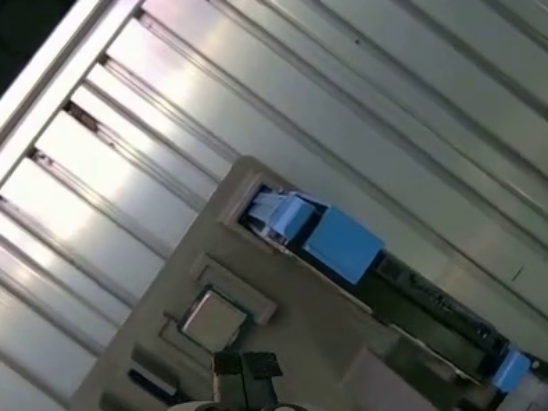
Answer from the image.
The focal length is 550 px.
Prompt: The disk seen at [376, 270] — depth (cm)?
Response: Approx. 23.2 cm.

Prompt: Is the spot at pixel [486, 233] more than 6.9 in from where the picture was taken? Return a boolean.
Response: True

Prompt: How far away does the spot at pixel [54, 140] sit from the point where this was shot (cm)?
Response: Approx. 35.7 cm.

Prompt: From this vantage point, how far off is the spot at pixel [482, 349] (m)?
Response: Approx. 0.241 m.

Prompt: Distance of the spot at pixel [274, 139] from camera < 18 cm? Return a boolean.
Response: False

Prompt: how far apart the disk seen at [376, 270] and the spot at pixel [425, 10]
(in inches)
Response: Approx. 9.5 in.

